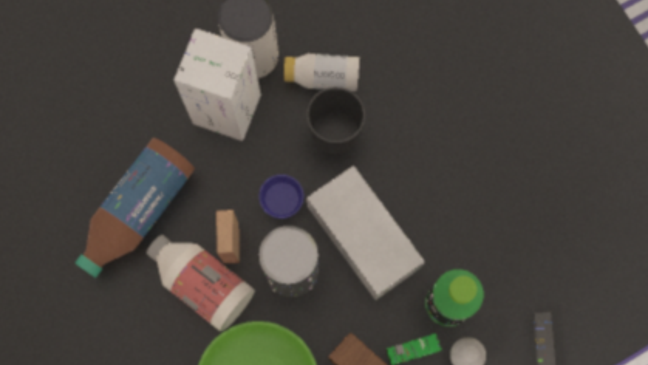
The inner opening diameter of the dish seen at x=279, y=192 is 5.3 centimetres.
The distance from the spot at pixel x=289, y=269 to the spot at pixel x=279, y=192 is 17.1 centimetres.
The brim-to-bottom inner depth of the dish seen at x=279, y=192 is 1.3 centimetres.
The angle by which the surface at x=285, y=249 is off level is 0°.
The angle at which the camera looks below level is 75°.
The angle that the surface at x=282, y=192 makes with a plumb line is 89°.
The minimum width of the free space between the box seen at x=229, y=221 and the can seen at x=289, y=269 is 3.5 centimetres.
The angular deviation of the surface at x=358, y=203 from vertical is 90°.
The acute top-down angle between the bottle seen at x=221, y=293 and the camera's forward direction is 51°.
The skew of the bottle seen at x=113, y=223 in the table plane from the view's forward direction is 35°.
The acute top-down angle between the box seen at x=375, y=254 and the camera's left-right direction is 55°.
